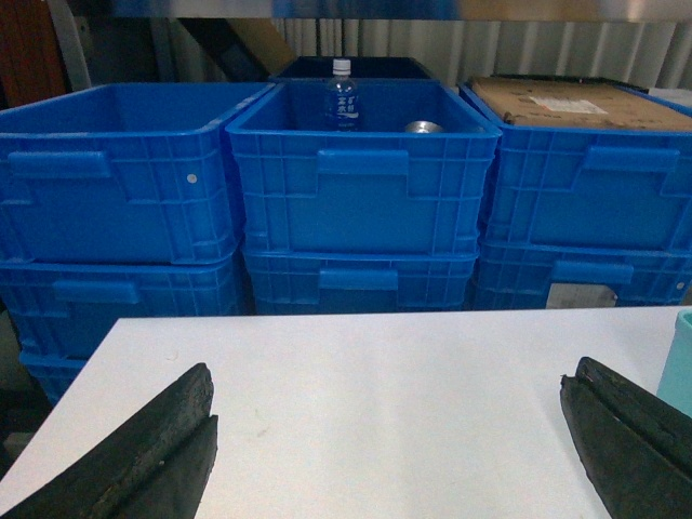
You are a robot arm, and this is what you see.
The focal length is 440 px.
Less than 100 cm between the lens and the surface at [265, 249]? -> Yes
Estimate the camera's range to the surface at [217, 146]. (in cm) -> Roughly 49.0 cm from the viewpoint.
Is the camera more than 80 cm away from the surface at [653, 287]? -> No
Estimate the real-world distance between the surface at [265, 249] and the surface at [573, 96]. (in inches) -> I'd say 23.4 in.
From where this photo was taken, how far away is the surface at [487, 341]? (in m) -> The camera is 0.498 m from the surface at [487, 341].
